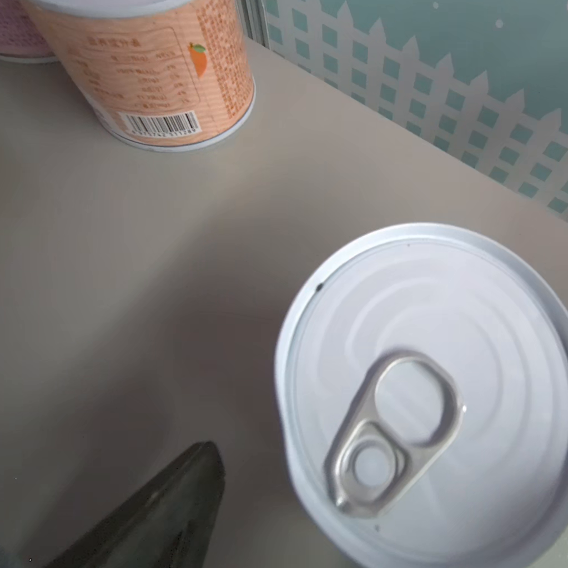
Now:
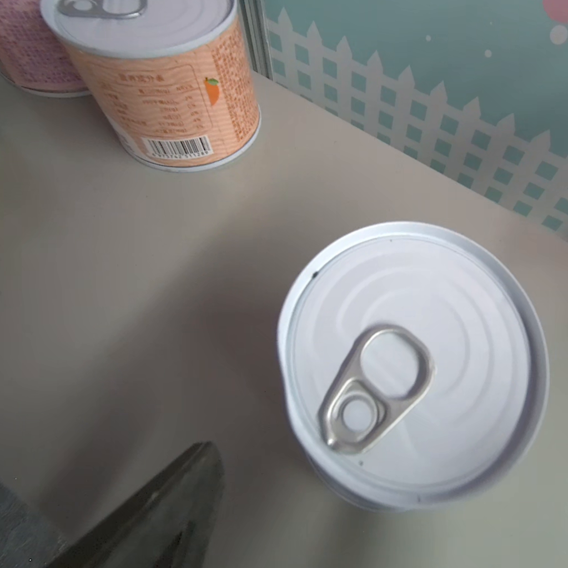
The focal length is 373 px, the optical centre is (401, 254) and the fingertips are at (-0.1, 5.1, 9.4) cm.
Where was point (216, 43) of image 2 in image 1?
[202, 2]
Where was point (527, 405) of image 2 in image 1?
out of view
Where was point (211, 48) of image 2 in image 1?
[195, 8]
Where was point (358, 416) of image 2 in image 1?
[373, 468]
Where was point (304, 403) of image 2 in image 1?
[308, 452]
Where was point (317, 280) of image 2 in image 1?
[322, 294]
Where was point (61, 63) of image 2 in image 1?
[25, 23]
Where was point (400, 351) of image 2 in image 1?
[421, 384]
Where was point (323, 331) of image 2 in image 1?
[330, 359]
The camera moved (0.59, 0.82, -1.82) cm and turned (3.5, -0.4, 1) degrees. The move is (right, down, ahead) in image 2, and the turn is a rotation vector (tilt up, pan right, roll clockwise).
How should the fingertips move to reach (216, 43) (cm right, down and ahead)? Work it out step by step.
In image 1: (202, 2)
Lens distortion: small
Without the rotation = (202, 2) rotated by (-3.5, 0.4, -1) degrees = (209, 38)
Parallax in x = 209 - 216 = -7 px, too small to triangulate
Estimated depth ≈ 16.2 cm
Right of the camera ≈ -8.1 cm
Down from the camera ≈ -8.6 cm
Offset = (right, down, depth) - fingertips = (-8.1, -8.6, 16.2) - (-0.1, 5.1, 9.4) = (-8.0, -13.7, 6.8) cm
Is that point where the fingertips would close? no
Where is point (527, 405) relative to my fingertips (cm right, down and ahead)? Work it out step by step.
In image 1: out of view, so can't triangulate
Estimated depth ≈ 10.5 cm
Right of the camera ≈ 3.5 cm
Down from the camera ≈ 4.0 cm
Offset = (right, down, depth) - fingertips = (3.5, 4.0, 10.5) - (-0.1, 5.1, 9.4) = (3.6, -1.1, 1.1) cm
Is that point where the fingertips would close? maybe
